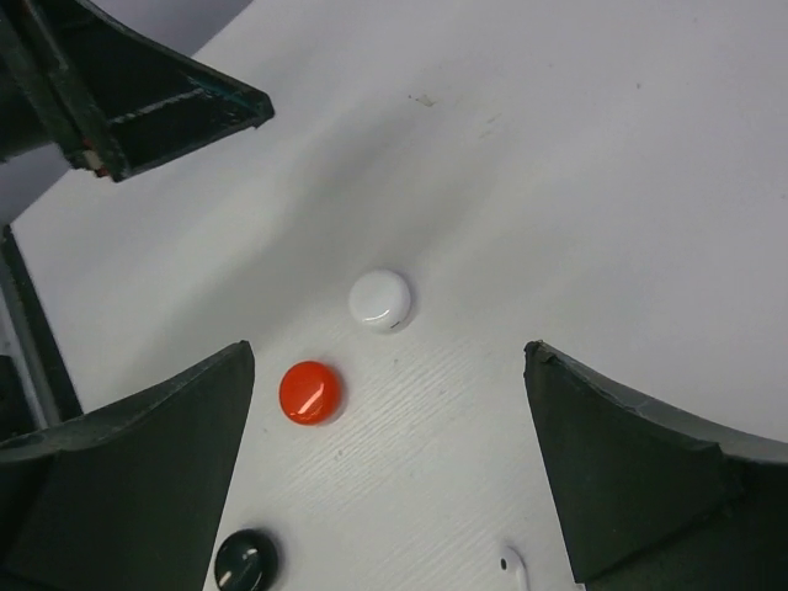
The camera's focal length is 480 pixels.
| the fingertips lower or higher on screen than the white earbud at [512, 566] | higher |
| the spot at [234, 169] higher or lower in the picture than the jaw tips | higher |
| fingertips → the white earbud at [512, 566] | 23.6 cm |
